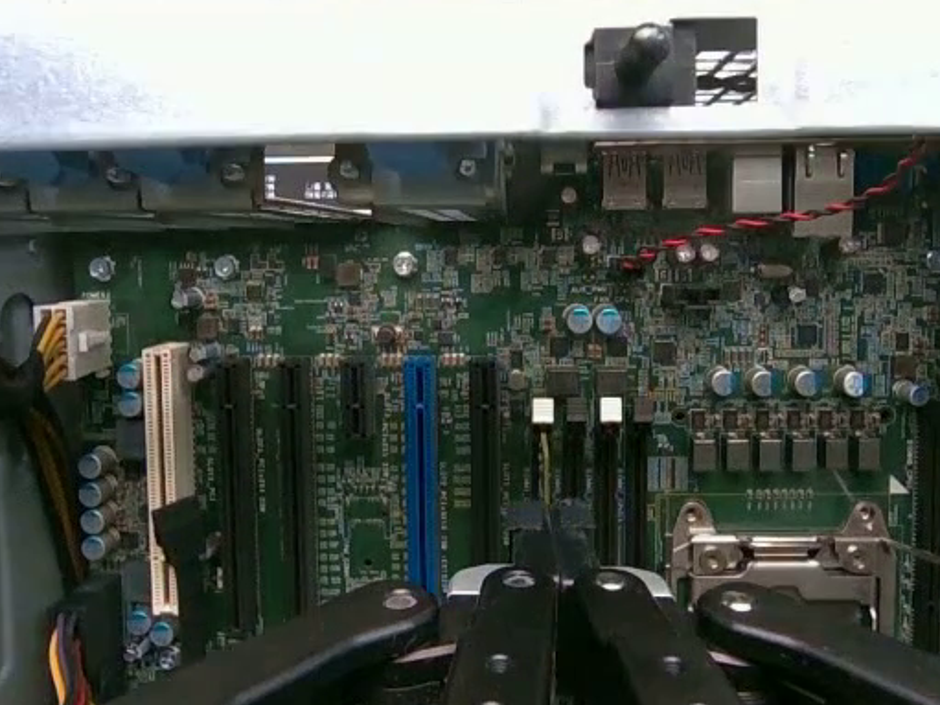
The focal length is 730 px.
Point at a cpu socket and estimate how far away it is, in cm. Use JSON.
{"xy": [775, 553], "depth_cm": 23.1}
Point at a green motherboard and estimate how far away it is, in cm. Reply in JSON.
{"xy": [464, 324], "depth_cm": 23.4}
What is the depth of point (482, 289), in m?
0.23
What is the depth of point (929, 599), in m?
0.23
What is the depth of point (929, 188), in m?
0.23
